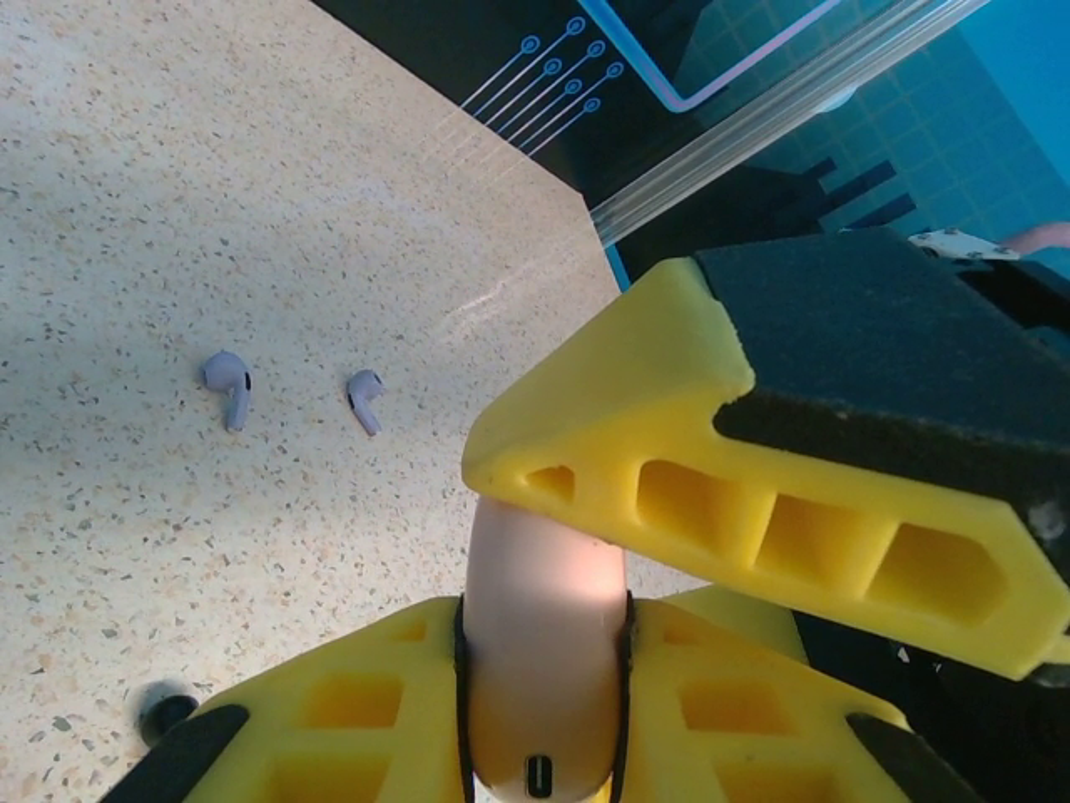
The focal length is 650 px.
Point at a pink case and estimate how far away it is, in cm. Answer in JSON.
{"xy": [545, 588], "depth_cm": 7.5}
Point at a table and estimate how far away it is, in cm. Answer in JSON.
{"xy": [201, 149], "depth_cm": 31.9}
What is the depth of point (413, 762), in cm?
6.1
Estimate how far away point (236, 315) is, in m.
0.292
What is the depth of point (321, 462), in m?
0.294
